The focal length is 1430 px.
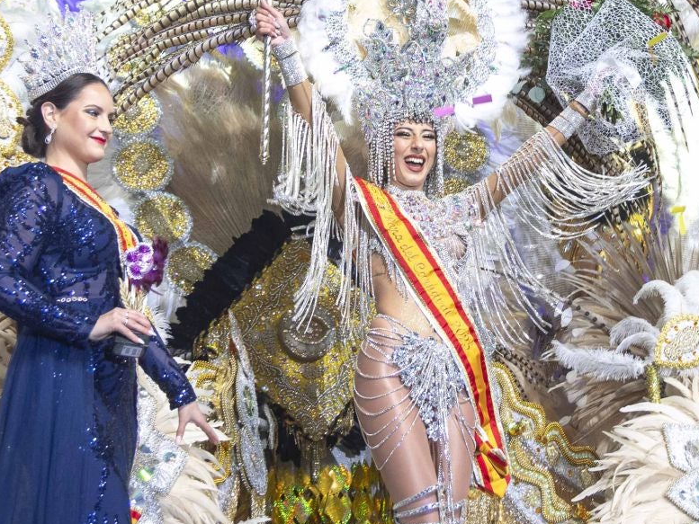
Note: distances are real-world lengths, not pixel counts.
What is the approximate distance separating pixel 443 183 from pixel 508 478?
0.90 meters

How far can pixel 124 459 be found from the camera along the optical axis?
10.5 ft

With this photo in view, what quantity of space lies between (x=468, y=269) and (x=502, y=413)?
0.59 metres

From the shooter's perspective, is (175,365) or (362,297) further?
(362,297)

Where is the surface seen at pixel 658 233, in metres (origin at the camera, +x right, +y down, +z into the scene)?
(0.99, -0.09, 4.50)

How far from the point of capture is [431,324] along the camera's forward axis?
3801 millimetres

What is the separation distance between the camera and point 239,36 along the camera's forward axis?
4160 mm

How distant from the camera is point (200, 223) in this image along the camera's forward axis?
432cm

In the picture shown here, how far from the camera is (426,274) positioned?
12.6 ft

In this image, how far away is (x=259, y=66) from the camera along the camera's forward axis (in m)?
4.43

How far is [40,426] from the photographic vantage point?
120 inches

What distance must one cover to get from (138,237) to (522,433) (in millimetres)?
1397

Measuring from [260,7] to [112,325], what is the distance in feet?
3.71

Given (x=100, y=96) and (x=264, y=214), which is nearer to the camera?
(x=100, y=96)

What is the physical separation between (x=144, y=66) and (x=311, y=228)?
68 centimetres

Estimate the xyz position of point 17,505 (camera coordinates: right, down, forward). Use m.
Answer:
(-0.67, 0.49, 3.02)

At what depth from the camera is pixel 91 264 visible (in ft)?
10.3

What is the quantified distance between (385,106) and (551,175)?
1.88 feet

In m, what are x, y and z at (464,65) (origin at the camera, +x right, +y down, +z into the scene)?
(0.34, -0.58, 4.15)

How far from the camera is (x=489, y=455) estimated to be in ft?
12.9

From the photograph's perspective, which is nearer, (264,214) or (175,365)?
(175,365)
